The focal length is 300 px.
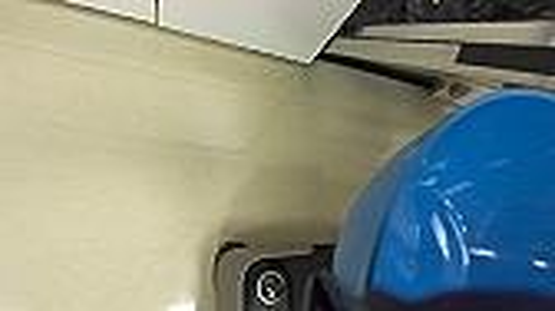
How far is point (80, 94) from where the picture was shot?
0.81m

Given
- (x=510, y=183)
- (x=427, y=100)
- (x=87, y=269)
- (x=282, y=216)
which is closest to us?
(x=510, y=183)

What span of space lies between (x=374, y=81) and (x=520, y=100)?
111.3 centimetres

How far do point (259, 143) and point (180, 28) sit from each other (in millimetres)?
396

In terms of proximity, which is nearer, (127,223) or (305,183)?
(127,223)

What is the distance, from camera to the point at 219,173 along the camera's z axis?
876 millimetres

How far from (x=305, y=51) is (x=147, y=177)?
0.58m

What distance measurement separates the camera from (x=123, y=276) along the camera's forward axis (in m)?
0.75

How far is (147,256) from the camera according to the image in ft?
2.52

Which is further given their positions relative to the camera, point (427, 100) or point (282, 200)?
point (427, 100)

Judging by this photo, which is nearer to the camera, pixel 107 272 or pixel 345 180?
pixel 107 272

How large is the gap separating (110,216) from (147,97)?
13.44 inches

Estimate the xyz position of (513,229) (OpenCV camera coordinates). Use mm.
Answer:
(139, 44, 176)

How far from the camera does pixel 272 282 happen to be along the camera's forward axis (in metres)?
0.55

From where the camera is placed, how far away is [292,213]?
914 millimetres

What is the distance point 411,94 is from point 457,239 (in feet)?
3.92

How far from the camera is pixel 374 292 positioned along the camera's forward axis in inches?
4.71

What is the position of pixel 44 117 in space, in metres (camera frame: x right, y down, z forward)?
(-0.594, -0.097, 0.764)

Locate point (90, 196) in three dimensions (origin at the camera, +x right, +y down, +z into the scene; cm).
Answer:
(-47.4, 10.5, 76.1)

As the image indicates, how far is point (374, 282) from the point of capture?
132mm

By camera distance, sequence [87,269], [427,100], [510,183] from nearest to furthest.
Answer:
[510,183], [87,269], [427,100]

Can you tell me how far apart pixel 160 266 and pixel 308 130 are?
605mm

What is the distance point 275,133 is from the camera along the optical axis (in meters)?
0.97
